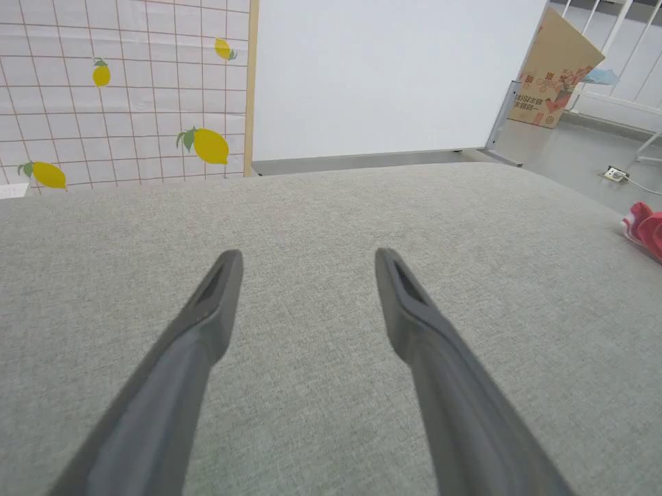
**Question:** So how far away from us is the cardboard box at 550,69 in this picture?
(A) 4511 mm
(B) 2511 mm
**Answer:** (B) 2511 mm

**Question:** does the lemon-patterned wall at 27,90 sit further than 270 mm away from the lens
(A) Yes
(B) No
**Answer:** (A) Yes

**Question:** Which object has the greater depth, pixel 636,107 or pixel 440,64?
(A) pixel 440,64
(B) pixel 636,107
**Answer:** (B) pixel 636,107

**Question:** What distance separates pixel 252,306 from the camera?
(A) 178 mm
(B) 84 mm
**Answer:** (A) 178 mm

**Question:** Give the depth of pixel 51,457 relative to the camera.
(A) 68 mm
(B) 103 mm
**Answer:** (B) 103 mm

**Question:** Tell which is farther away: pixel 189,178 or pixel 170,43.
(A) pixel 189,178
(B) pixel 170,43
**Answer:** (A) pixel 189,178

